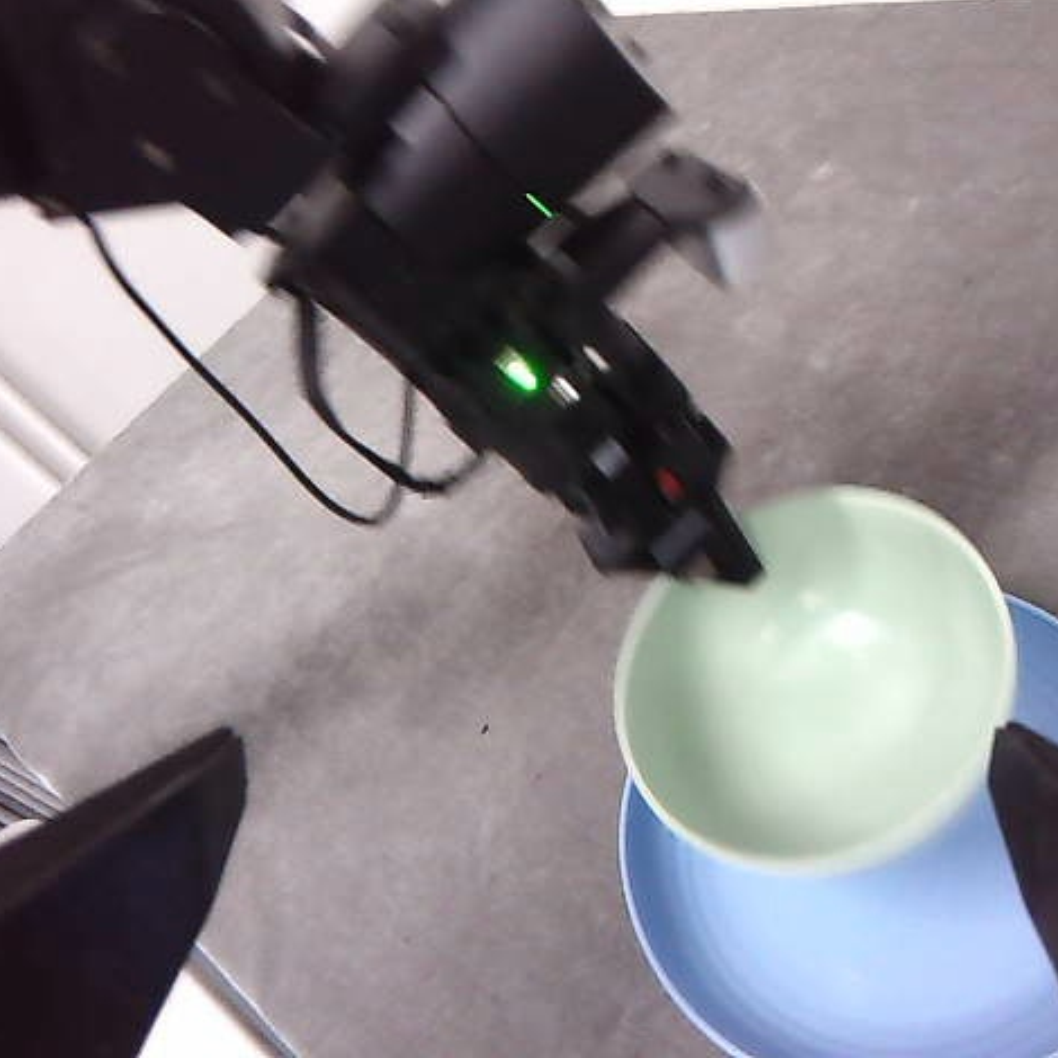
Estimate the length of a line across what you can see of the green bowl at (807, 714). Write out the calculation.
Physical span ≈ 13.1 cm
Edge pixels: (655, 809), (985, 566)
Span in pixels = √((985 - 655)² + (809 - 566)²) = 410 px
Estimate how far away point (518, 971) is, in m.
0.41
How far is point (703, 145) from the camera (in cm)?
75.3
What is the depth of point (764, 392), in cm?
56.4
